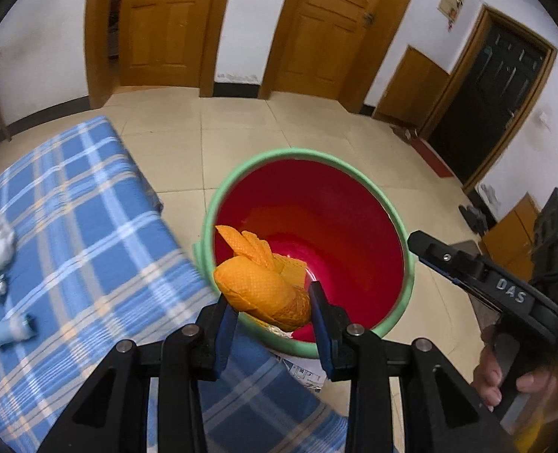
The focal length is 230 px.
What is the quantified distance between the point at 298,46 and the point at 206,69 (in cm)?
77.3

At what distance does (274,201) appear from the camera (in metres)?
0.350

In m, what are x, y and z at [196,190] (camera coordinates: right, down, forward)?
(-0.347, -0.152, 0.920)

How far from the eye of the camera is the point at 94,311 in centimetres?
11.5

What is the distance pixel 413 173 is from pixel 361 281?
1.585 meters

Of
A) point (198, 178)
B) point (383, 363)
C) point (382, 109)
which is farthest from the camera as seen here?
point (382, 109)

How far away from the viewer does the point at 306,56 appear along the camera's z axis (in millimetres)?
1539

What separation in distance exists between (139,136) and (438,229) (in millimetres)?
1873

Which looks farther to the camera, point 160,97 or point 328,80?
point 328,80

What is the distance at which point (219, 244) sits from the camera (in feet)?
0.820

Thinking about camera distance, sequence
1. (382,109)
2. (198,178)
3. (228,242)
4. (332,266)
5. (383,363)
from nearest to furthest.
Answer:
(383,363), (228,242), (332,266), (198,178), (382,109)

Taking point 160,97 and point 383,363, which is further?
point 160,97

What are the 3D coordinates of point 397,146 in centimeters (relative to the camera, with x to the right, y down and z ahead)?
(103.6, -69.8, 174.0)

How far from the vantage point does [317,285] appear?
11.2 centimetres

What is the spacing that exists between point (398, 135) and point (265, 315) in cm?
236.0

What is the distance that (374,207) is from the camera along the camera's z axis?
11.64 inches

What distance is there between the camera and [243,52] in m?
1.236

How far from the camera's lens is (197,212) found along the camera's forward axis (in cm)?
85.8

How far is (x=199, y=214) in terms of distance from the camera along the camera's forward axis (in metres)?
0.853

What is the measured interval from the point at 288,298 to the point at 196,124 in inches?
54.15

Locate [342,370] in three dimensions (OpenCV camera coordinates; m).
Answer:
(0.022, 0.049, 0.065)

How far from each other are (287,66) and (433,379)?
2.065 meters

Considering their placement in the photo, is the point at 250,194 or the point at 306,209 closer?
the point at 250,194
